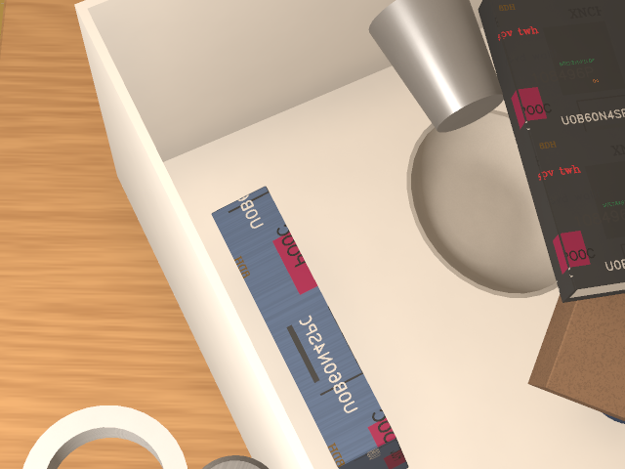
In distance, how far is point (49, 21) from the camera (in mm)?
1091

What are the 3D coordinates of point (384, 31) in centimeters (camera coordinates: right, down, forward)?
(4.4, -12.4, 92.6)

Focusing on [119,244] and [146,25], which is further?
[119,244]

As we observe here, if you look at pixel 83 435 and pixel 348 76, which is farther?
pixel 348 76

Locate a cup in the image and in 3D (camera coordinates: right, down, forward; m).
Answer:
[439, 59], at (0.077, -0.105, 0.910)

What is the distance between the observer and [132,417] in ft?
3.114

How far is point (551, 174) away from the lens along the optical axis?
2.892 feet

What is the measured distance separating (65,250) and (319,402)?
0.238 metres

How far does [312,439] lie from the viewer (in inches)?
38.05

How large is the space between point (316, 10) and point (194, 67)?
0.086m

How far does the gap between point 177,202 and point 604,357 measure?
28.5 cm

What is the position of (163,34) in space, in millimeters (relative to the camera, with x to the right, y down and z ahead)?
(-89, -119, 900)

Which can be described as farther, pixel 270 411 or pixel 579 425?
pixel 579 425

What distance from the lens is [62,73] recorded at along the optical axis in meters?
1.074

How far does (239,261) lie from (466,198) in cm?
15.4

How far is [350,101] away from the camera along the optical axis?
1064 mm

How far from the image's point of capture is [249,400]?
0.832 metres

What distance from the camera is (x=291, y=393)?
0.978 meters
